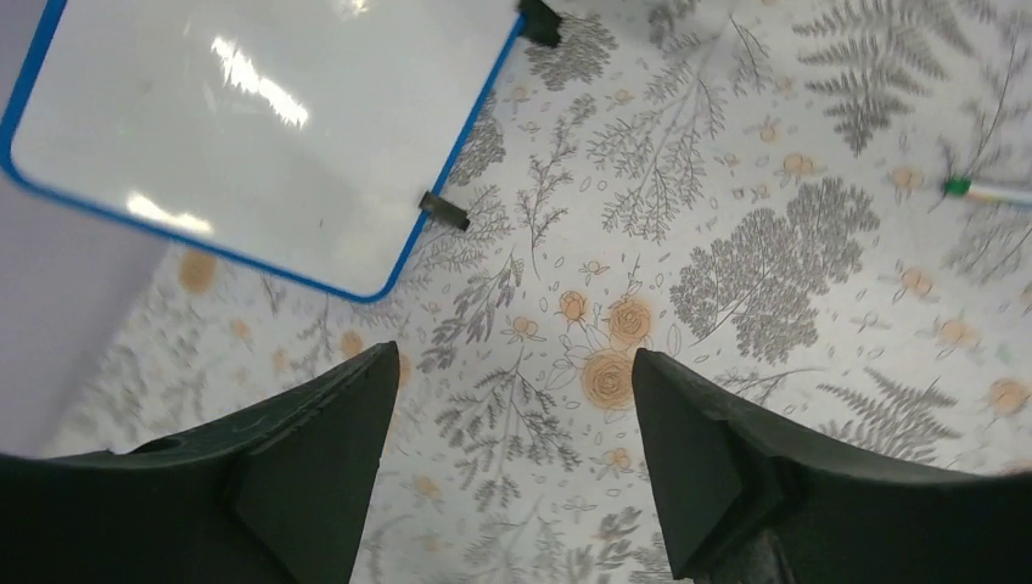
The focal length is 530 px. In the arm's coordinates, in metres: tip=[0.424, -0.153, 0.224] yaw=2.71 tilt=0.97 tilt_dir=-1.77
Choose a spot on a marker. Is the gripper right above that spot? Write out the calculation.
Marker: pixel (962, 187)
Going straight down, the gripper lands at: (614, 342)
Error right in the picture ≈ 0.197 m
Error up in the picture ≈ 0.089 m
Picture right, in the arm's axes = (cos(yaw), sin(yaw)) = (cos(2.71), sin(2.71)) = (-0.908, 0.418)
Picture up, in the arm's axes = (-sin(yaw), cos(yaw)) = (-0.418, -0.908)
Move = error right × picture right + error up × picture up = 0.197 × (-0.908, 0.418) + 0.089 × (-0.418, -0.908) = (-0.216, 0.002) m
Target = tip + move = (0.424, -0.153) + (-0.216, 0.002) = (0.208, -0.151) m
Length of the move = √((-0.216)² + 0.002²) = 0.216 m
Lined up (within 0.02 m)? 0.216 ≥ 0.02, so no
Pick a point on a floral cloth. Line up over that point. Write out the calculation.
Floral cloth: pixel (711, 155)
Going straight down, the gripper lands at: (614, 342)
Error right in the picture ≈ 0.063 m
Error up in the picture ≈ 0.121 m
Picture right, in the arm's axes = (cos(yaw), sin(yaw)) = (cos(2.71), sin(2.71)) = (-0.908, 0.418)
Picture up, in the arm's axes = (-sin(yaw), cos(yaw)) = (-0.418, -0.908)
Move = error right × picture right + error up × picture up = 0.063 × (-0.908, 0.418) + 0.121 × (-0.418, -0.908) = (-0.108, -0.084) m
Target = tip + move = (0.424, -0.153) + (-0.108, -0.084) = (0.316, -0.237) m
Length of the move = √((-0.108)² + (-0.084)²) = 0.137 m
Already lined up (within 0.02 m)? 0.137 ≥ 0.02, so no
